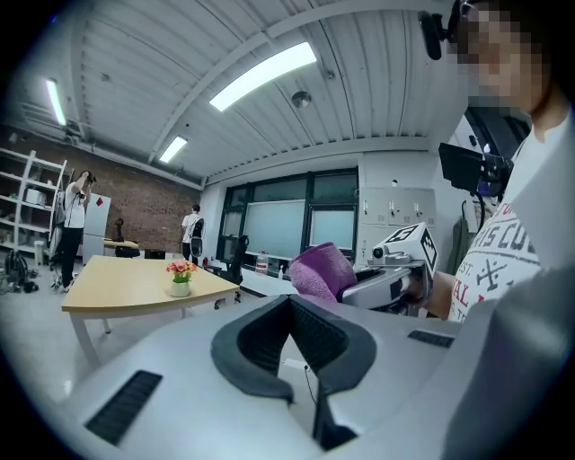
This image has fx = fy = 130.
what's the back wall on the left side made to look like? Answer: it has a brown brick pattern.
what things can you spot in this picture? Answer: i can see a table, a little pot of flowers, a purple fuzzy item, a handheld gripper, white shelves, lockers, an office chair, windows, ceiling lights and some people.
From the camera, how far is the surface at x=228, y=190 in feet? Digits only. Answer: 13.2
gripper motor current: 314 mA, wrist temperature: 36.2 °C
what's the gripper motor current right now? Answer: the gripper motor current is 314 mA.
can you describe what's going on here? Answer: it's a wide fisheye view of an indoor room with a wooden-topped table, storage furniture and a few people around. someone close by on the right is holding a gripper device with a fuzzy purple item at its tip, while two others stand further back.
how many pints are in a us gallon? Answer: there are 8 pints in a us gallon.
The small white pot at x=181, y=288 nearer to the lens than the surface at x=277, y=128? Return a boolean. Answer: true
